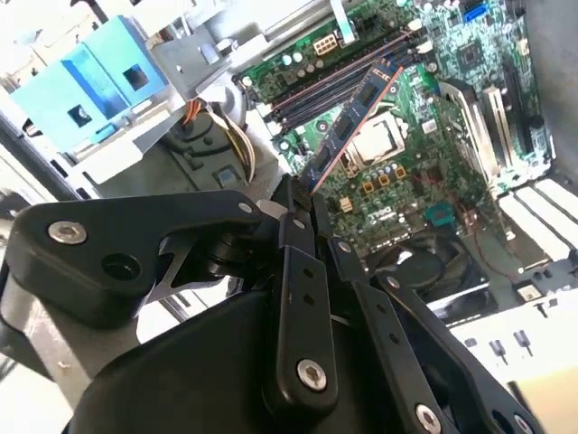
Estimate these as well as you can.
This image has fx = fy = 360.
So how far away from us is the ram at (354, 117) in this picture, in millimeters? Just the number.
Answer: 147
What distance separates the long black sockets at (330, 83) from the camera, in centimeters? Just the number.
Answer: 33.1
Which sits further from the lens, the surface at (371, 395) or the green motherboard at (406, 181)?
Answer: green motherboard at (406, 181)
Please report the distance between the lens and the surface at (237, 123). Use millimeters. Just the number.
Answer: 368
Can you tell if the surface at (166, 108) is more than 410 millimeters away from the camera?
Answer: nope
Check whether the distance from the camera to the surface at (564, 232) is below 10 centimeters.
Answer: nope
